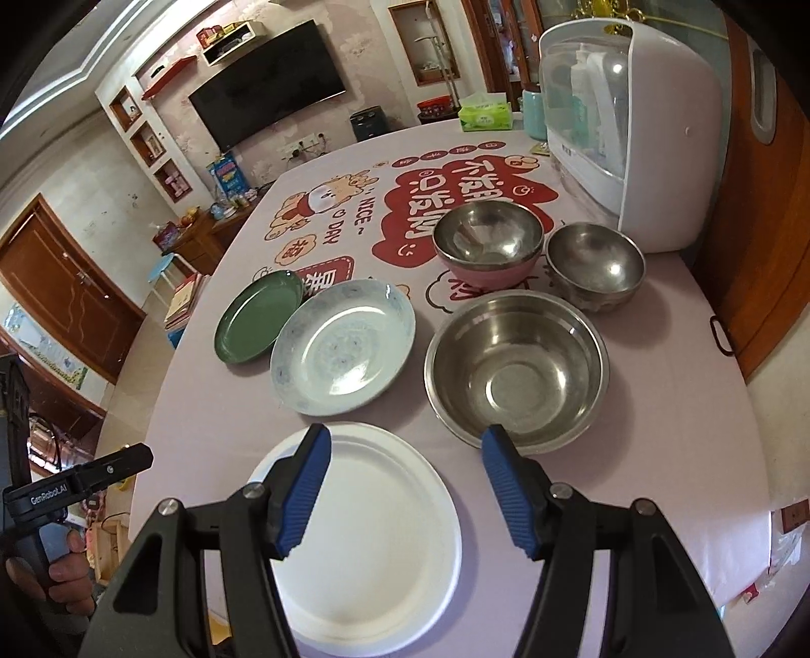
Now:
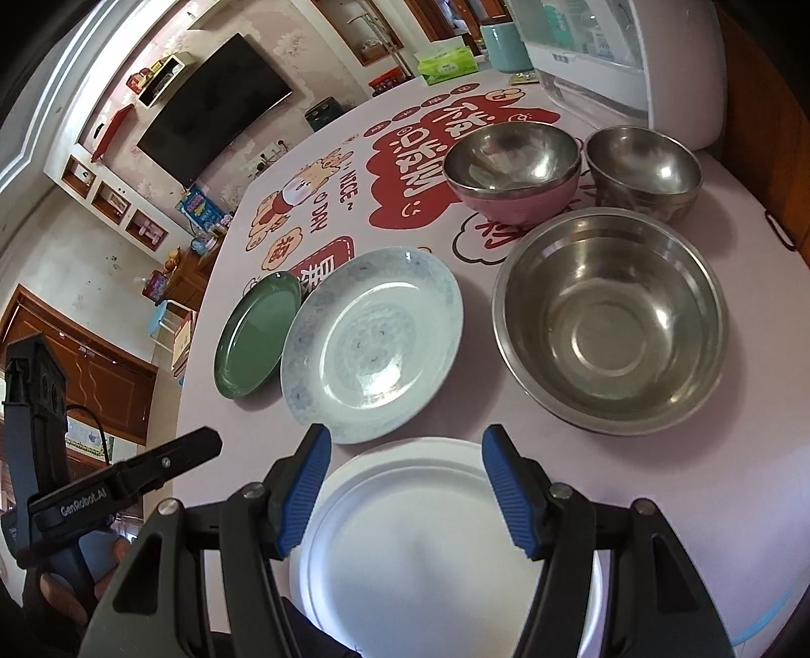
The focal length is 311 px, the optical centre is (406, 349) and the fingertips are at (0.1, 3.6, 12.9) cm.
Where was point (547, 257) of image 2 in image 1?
[476, 324]
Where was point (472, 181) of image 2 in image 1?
[453, 245]
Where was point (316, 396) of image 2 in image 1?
[294, 376]
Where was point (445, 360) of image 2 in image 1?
[391, 375]
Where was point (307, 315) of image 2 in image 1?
[302, 314]
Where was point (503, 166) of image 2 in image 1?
[482, 237]
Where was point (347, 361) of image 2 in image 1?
[323, 356]
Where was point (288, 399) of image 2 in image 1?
[273, 374]
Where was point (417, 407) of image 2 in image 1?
[363, 402]
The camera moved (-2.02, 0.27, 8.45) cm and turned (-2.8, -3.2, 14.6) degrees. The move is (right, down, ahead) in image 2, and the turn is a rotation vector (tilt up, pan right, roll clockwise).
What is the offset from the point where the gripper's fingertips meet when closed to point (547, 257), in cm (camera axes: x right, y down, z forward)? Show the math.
In image 1: (476, 324)
Lens distortion: too large to triangulate
Depth by eye ≈ 18.8 cm
Right of the camera ≈ 9.4 cm
Down from the camera ≈ -6.2 cm
Offset = (right, down, depth) − fingertips = (9.4, -6.2, 18.8) − (0.1, 3.6, 12.9) = (9.3, -9.8, 5.9) cm
Between the fingers? no
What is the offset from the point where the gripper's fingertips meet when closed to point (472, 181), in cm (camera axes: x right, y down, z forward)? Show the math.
In image 1: (453, 245)
Lens distortion: too large to triangulate
Depth by eye ≈ 23.8 cm
Right of the camera ≈ 5.7 cm
Down from the camera ≈ -14.6 cm
Offset = (right, down, depth) − fingertips = (5.7, -14.6, 23.8) − (0.1, 3.6, 12.9) = (5.6, -18.2, 10.9) cm
Between the fingers? no
